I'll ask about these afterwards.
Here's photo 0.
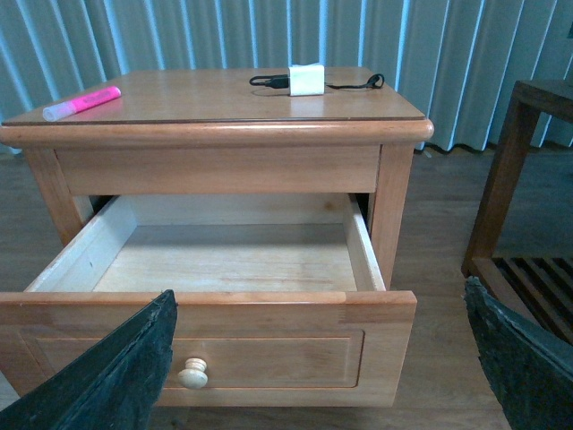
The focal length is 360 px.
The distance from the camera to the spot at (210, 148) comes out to 39.4 cm.
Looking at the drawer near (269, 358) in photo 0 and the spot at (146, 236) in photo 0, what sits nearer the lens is the drawer near (269, 358) in photo 0.
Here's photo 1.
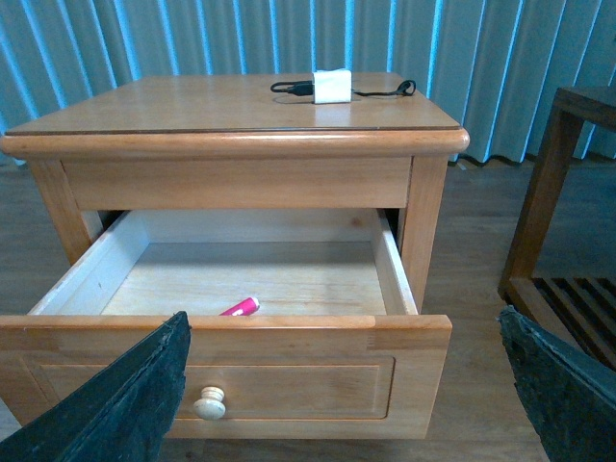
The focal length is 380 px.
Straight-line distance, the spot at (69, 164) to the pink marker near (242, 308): 23.8 cm.
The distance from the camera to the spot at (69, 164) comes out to 40.1 cm.
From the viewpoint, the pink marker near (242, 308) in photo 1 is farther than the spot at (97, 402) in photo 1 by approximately 35.3 cm.
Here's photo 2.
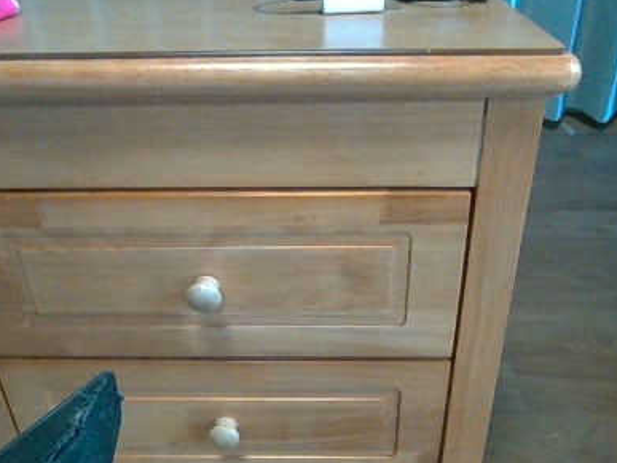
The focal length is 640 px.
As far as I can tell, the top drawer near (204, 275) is 45.7 cm from the camera.
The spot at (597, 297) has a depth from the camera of 96.9 cm.
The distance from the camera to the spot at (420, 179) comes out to 41.4 cm.
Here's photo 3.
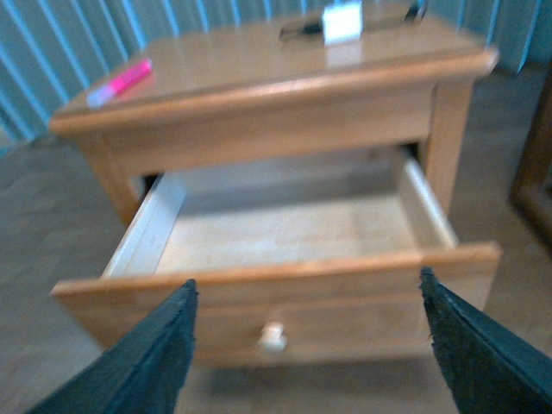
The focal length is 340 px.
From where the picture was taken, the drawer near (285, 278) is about 26.9 cm away.
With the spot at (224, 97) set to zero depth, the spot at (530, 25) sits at 96.0 cm.
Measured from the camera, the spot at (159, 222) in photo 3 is 47.0 cm away.
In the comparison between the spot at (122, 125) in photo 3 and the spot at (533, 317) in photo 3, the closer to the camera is the spot at (122, 125) in photo 3.
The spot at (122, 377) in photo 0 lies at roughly 7.2 cm from the camera.
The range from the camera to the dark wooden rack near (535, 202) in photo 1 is 74.7 cm.
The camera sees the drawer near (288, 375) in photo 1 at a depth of 29.8 cm.
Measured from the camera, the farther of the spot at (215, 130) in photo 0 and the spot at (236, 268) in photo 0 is the spot at (236, 268) in photo 0.
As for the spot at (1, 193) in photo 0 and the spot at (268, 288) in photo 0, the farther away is the spot at (1, 193) in photo 0.
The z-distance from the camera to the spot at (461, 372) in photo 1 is 71.4 cm.
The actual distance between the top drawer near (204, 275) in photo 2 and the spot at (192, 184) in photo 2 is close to 7.1 cm.
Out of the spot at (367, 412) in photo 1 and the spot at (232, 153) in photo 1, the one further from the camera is the spot at (232, 153) in photo 1.
